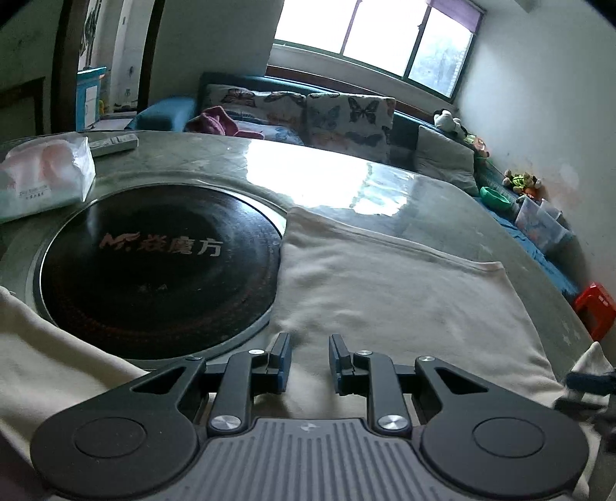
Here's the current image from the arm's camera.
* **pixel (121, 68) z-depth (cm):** 257.2
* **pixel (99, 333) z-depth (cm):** 14.8
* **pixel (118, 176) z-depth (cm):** 29.5
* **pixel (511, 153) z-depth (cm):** 193.9
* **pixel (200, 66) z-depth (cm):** 141.9
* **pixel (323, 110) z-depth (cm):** 161.9
